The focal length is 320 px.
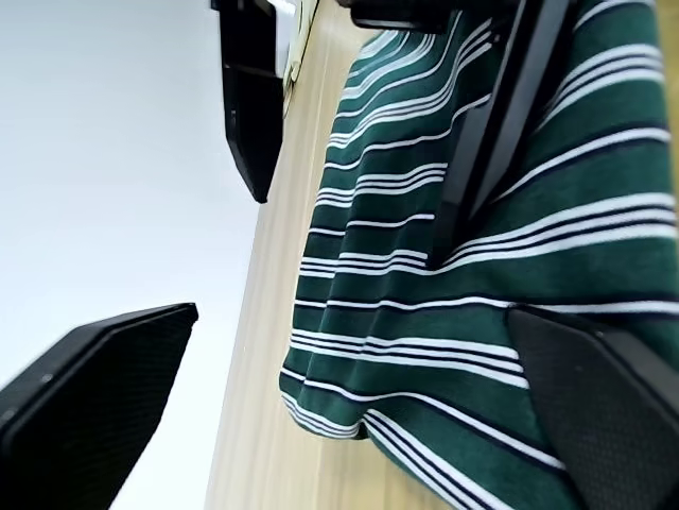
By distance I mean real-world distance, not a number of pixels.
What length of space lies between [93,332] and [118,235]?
2.227 ft

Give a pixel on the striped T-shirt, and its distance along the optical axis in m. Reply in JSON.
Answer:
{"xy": [424, 319], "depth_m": 0.135}

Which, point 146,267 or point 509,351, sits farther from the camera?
point 146,267

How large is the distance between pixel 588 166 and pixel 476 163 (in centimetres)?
3.2

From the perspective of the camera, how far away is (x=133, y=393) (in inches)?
2.59

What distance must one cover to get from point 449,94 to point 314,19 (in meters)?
0.480

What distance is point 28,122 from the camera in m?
0.572

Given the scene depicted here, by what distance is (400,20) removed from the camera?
0.143 meters

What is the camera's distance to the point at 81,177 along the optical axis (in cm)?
59.9

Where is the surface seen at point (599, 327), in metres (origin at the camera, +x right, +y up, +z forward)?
(0.049, -0.010, 0.061)

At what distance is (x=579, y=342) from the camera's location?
6.1cm

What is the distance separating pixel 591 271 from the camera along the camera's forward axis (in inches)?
3.28

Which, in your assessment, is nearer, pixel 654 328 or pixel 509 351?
pixel 654 328

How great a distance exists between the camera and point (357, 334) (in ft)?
0.562

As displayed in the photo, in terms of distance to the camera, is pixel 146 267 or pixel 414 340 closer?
pixel 414 340

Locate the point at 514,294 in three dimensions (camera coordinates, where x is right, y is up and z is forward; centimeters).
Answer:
(5.4, -0.6, 10.3)

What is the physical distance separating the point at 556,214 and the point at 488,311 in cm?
3.7

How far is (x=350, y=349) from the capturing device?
0.171 metres
